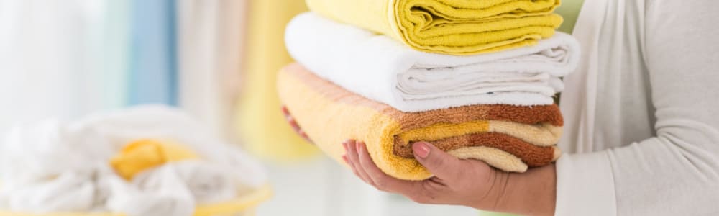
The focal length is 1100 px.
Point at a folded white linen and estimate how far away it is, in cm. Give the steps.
Position in the image: (429, 70)
Edges: (289, 51), (561, 81)
Size in the image = √((561 − 289)² + (81 − 51)²) = 274 px
Actual size ≈ 32.5 cm
Depth = focal length × actual size ÷ size in the image = 1100 × 32.5 ÷ 274 = 130.5 cm
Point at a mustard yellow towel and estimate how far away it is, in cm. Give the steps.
Position in the image: (433, 126)
Edges: (288, 109), (558, 150)
Size in the image = √((558 − 288)² + (150 − 109)²) = 273 px
Actual size ≈ 32.5 cm
Depth = focal length × actual size ÷ size in the image = 1100 × 32.5 ÷ 273 = 131.0 cm
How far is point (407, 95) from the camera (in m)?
1.255
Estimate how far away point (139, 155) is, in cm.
186.8
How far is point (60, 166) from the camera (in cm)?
183.0
